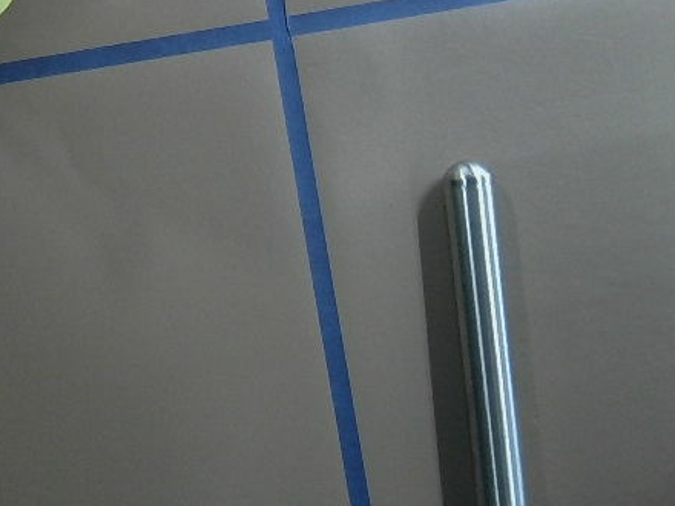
- Pixel x=425, y=499 is how far from the camera? Tell me briefly.
- Roughly 36.5 centimetres from the viewpoint.
- Tell me the distance from the viewpoint to pixel x=237, y=443. Tell me briefly.
- Around 35.5 centimetres.
- Looking at this photo, what's the depth of pixel x=425, y=250? Tell me briefly.
- 35.5 centimetres, roughly.
- Range to pixel x=310, y=302? Tell me briefly.
- About 35.3 centimetres from the camera.
- How far is pixel x=539, y=262 located from pixel x=425, y=250? Tell me briefly.
- That's roughly 5.7 centimetres.
- Given 19 centimetres, is pixel x=395, y=147 nearer the camera than that?
- no
